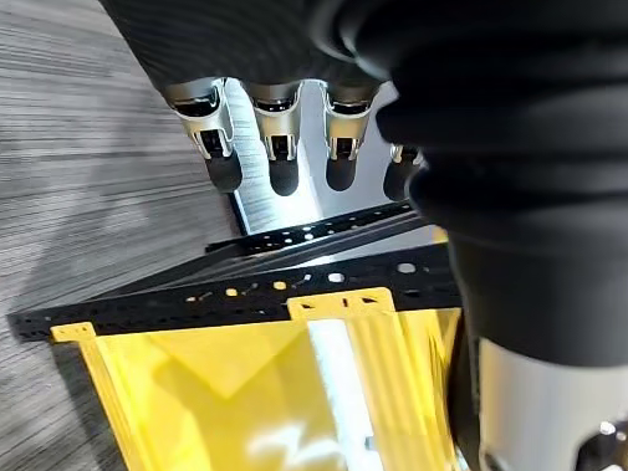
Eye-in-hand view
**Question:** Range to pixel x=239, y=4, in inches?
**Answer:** That's 2.8 inches.

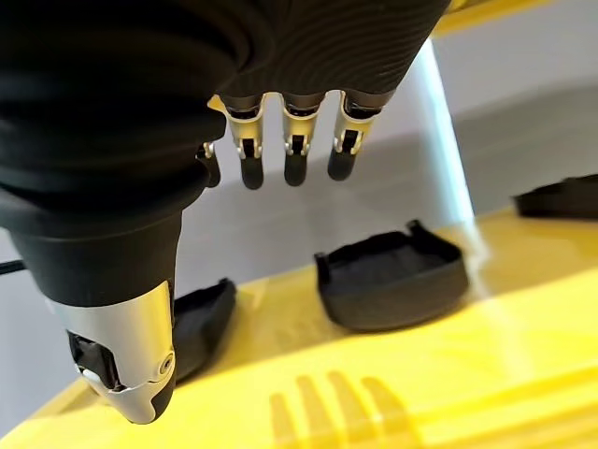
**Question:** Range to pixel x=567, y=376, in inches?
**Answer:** That's 6.0 inches.

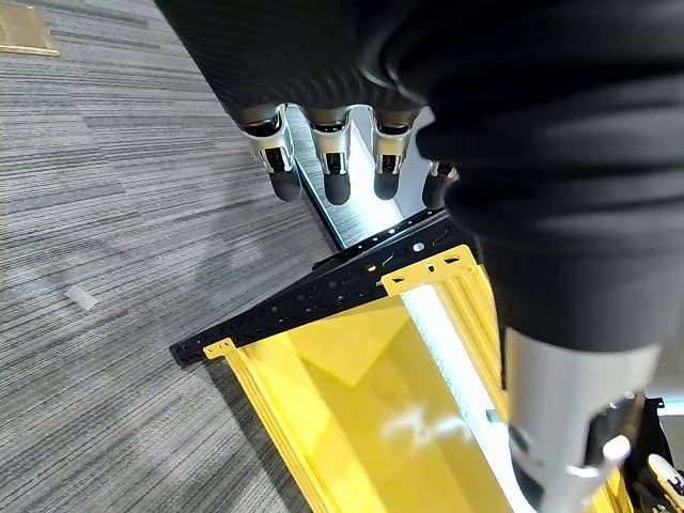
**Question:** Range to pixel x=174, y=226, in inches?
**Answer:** That's 29.5 inches.

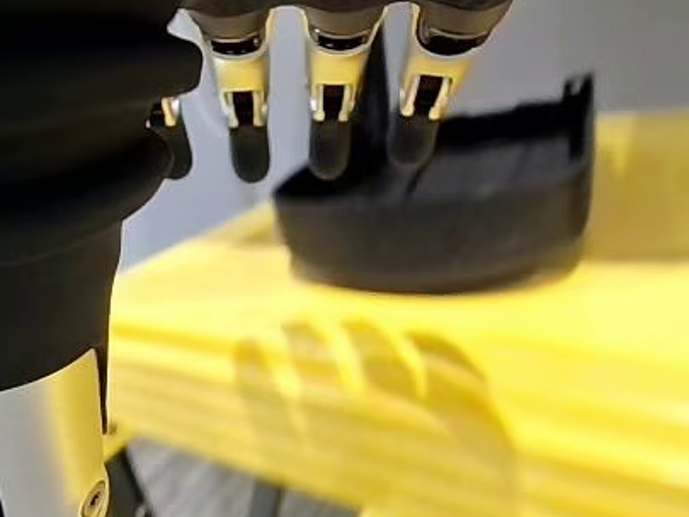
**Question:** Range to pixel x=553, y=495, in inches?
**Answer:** That's 6.1 inches.

